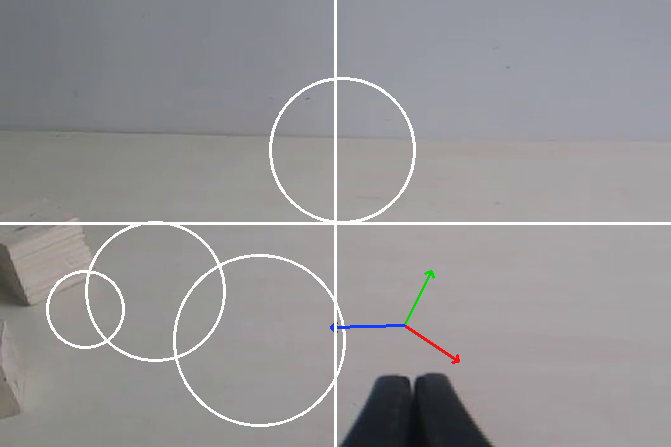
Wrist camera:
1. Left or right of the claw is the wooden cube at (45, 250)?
left
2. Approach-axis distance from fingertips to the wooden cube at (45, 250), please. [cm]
approximately 30.1 cm
